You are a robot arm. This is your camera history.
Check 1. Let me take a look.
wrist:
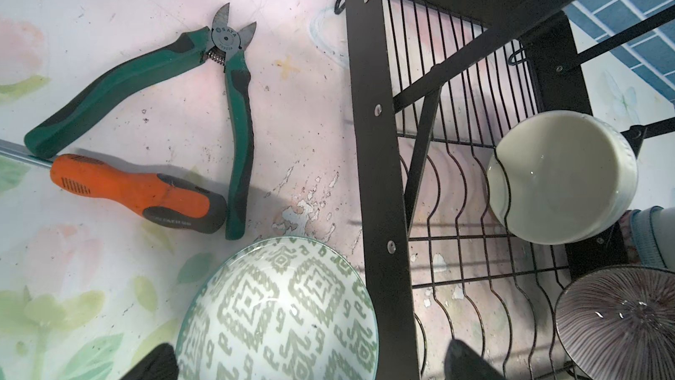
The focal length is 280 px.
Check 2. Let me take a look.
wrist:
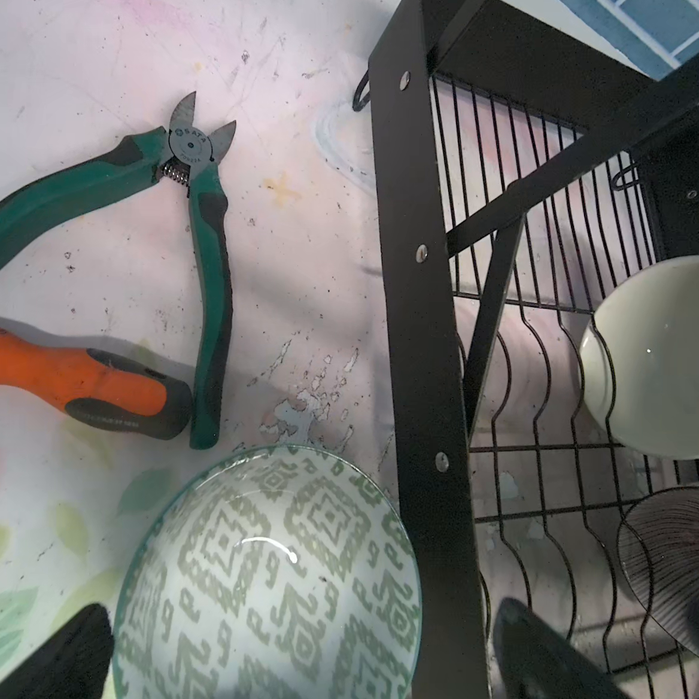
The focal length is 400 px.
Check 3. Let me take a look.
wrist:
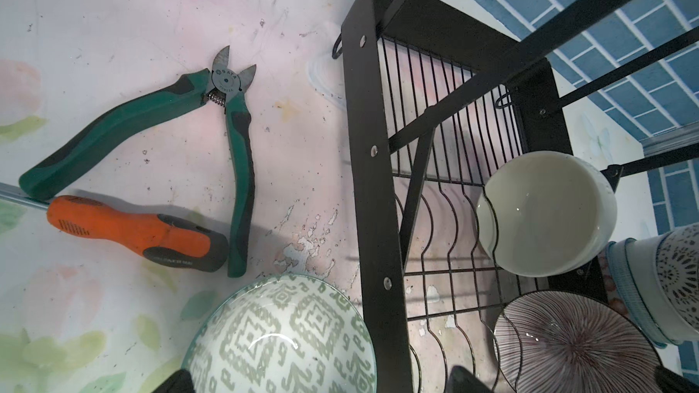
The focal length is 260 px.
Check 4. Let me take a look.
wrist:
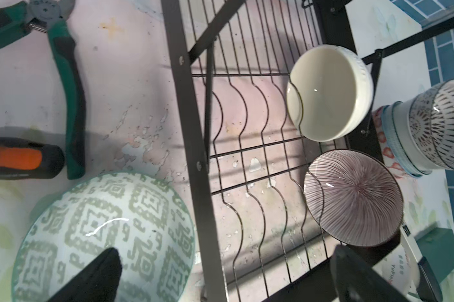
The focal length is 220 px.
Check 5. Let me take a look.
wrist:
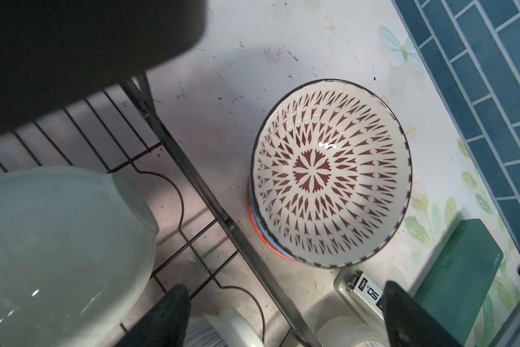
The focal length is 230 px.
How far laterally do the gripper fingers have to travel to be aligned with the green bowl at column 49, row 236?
left by 4.5 inches
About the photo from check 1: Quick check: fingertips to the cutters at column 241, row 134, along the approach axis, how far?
5.8 inches
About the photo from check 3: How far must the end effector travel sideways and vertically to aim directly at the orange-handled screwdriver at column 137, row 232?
left by 4.3 inches / up by 0.6 inches
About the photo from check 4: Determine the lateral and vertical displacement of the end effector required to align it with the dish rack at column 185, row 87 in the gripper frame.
left by 1.3 inches / up by 1.2 inches
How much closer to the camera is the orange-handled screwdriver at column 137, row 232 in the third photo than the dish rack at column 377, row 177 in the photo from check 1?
2.1 inches
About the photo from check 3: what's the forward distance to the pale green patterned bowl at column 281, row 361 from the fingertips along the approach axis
2.9 inches
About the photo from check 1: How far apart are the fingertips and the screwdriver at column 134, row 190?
5.5 inches
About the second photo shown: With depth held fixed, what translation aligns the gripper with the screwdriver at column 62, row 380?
left by 3.7 inches / up by 0.7 inches
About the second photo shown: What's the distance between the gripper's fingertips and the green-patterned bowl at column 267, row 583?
4.3 inches
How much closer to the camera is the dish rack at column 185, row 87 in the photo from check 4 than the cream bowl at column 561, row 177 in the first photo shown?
2.2 inches
